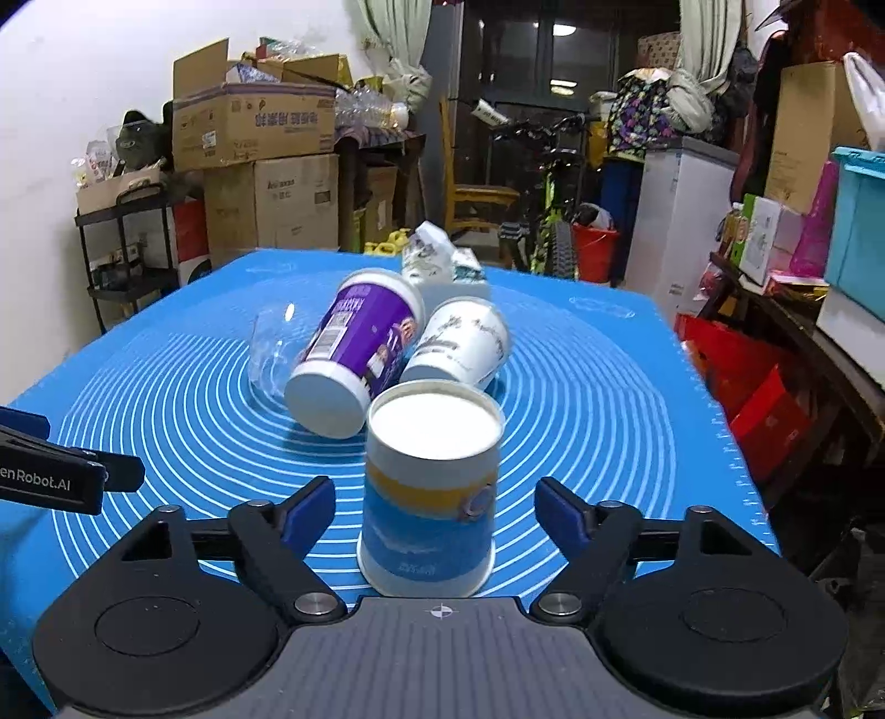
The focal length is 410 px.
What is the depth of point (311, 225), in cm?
118.9
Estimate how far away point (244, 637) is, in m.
0.045
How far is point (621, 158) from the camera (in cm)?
168.6
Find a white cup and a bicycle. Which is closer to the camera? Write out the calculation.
White cup: pixel (465, 340), depth ~ 27.2 cm
Bicycle: pixel (560, 208), depth ~ 108.5 cm
Compare the depths: 27.2 < 108.5
Answer: white cup
